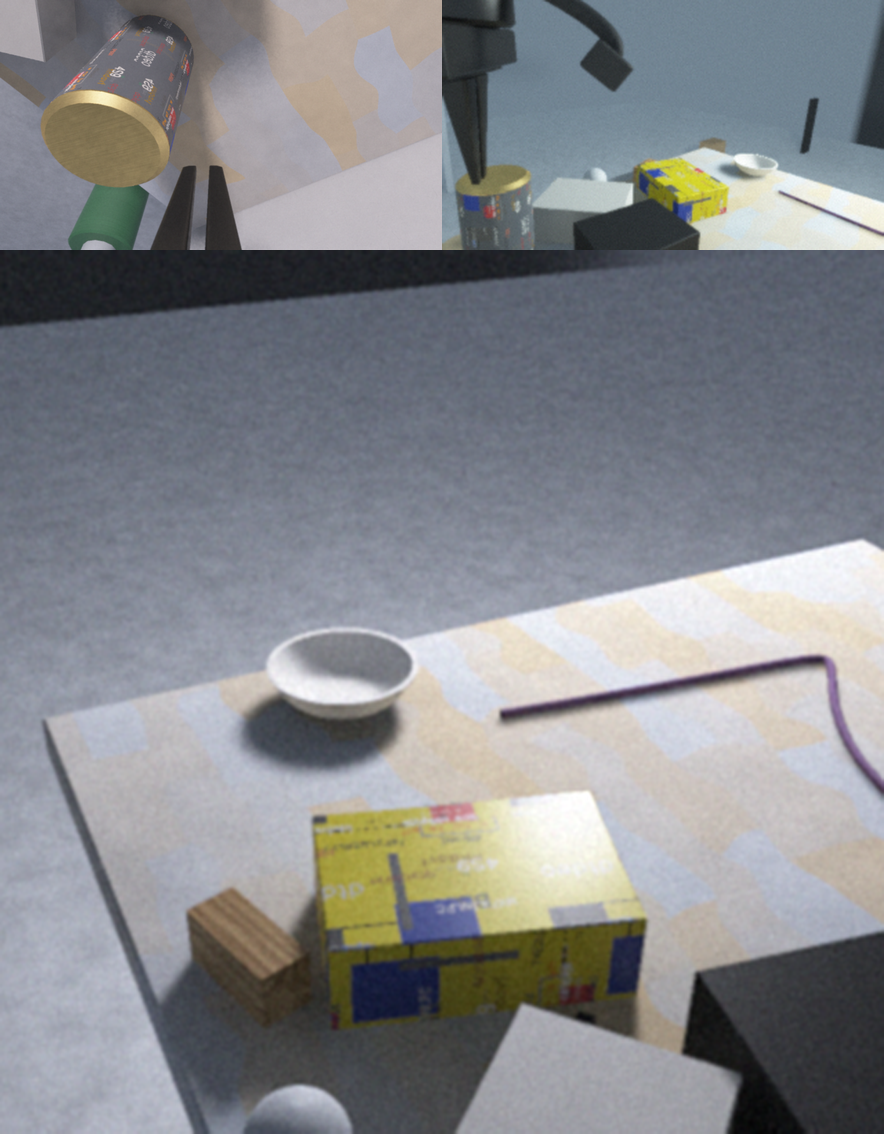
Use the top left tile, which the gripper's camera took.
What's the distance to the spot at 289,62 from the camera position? ~0.244 m
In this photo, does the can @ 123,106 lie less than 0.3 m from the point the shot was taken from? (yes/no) Yes
